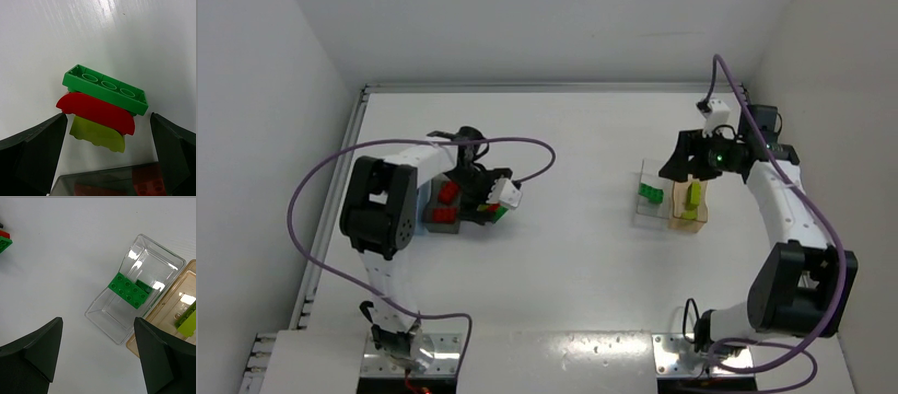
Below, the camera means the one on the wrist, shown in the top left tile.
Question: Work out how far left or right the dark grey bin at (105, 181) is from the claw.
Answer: Something like 0.5 centimetres left.

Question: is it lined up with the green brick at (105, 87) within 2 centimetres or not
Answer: no

